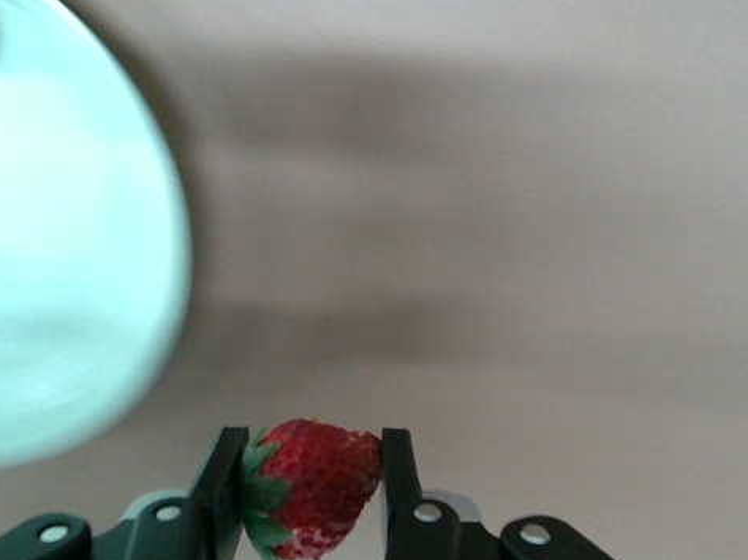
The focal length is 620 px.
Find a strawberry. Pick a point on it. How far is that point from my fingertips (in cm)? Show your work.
Where the fingertips would meet: at (312, 463), depth ≈ 16.4 cm
Strawberry: at (309, 470), depth ≈ 13.5 cm
Forward = object depth − fingertip depth = 13.5 − 16.4 = -2.9 cm
Right of the fingertips ≈ 0.1 cm
Down from the fingertips ≈ -1.0 cm
Straight-line distance = √(forward² + right² + down²) = √((-2.9)² + 0.1² + (-1.0)²) = 3.1 cm
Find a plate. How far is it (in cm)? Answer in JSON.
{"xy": [18, 249], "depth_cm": 23.2}
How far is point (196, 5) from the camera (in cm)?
20.8
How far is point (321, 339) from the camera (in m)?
0.251
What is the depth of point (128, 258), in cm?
22.9
